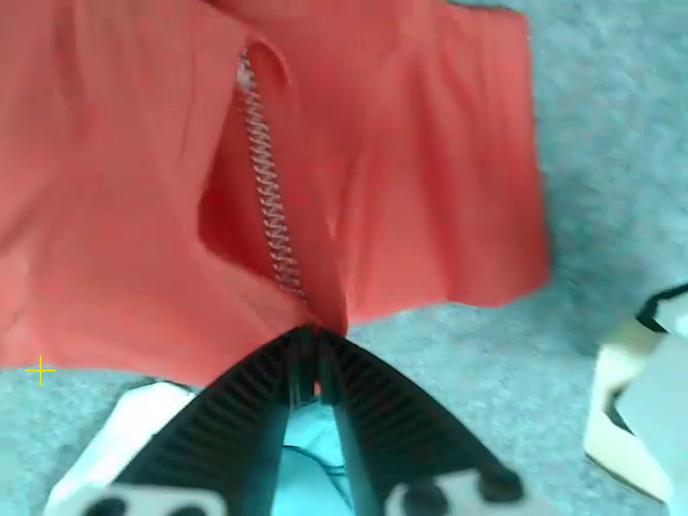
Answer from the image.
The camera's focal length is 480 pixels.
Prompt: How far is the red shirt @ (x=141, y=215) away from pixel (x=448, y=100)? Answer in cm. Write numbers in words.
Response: twelve centimetres

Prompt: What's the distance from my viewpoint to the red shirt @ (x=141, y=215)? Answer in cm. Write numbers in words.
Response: nineteen centimetres

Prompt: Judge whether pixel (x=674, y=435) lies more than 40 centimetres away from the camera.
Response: no

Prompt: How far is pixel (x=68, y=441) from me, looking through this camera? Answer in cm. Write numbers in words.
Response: twenty-six centimetres

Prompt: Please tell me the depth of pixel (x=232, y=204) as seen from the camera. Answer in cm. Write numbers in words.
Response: nineteen centimetres

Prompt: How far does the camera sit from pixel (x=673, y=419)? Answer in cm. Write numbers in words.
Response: seventeen centimetres

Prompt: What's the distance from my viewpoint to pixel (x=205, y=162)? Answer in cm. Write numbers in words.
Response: eighteen centimetres

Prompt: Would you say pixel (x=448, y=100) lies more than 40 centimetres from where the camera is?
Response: no

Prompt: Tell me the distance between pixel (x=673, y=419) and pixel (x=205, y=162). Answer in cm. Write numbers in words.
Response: nineteen centimetres

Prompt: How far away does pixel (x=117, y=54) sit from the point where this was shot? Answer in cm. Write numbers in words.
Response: seventeen centimetres

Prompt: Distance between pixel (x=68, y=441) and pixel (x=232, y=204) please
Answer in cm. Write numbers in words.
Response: seventeen centimetres

